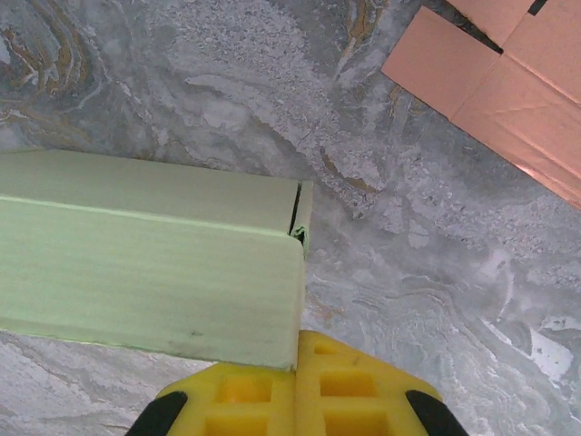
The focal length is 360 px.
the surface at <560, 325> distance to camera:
20.4 centimeters
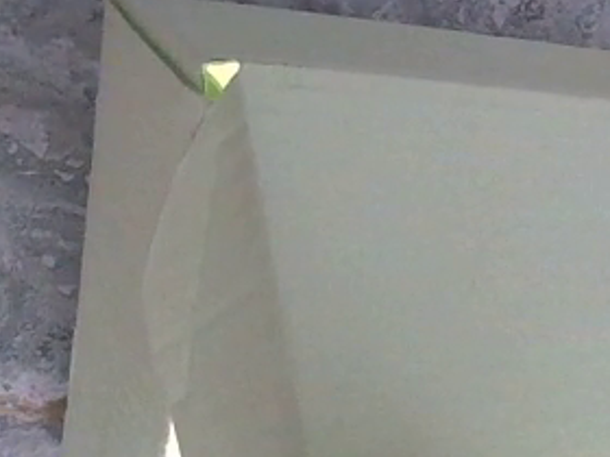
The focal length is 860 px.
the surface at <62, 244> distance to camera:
16.8 centimeters
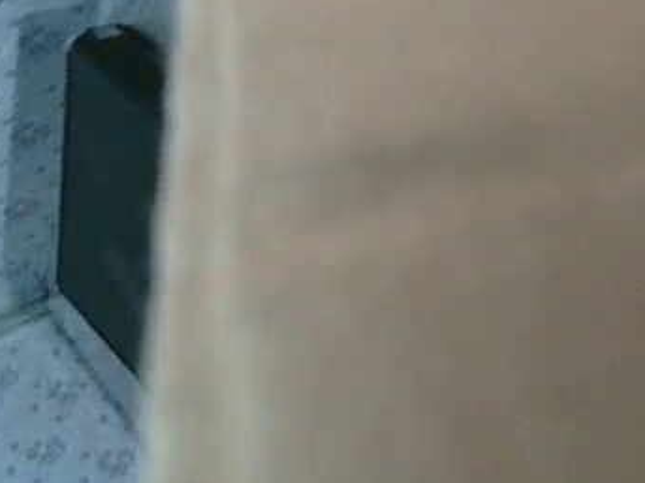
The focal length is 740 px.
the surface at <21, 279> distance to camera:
92.6 centimeters
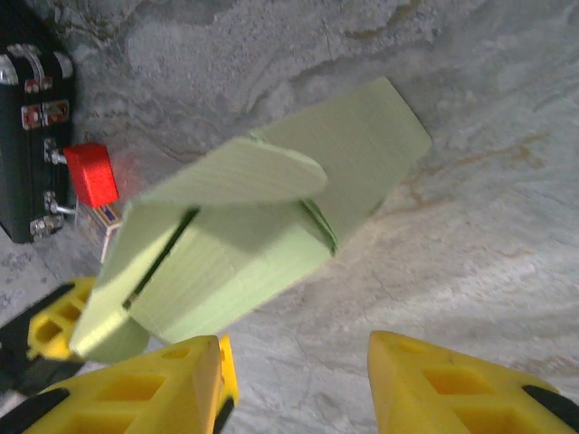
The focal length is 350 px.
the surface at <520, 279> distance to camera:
17.2 centimeters
